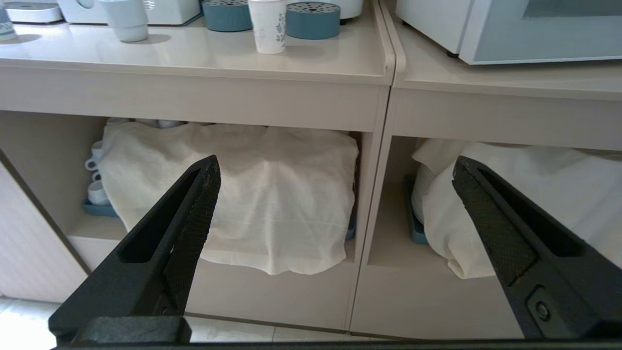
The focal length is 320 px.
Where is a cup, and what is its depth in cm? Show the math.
Pixel: (267, 25)
Edges: (252, 27), (285, 27)
Span in the image = 285 − 252 = 33 px
Real span ≈ 5.6 cm
Depth = focal length × real span ÷ span in the image = 320 × 5.6 ÷ 33 = 54.3 cm
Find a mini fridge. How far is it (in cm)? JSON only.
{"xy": [427, 22], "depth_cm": 62.1}
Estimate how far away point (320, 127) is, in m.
0.572
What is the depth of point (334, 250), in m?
0.807
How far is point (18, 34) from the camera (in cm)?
66.2
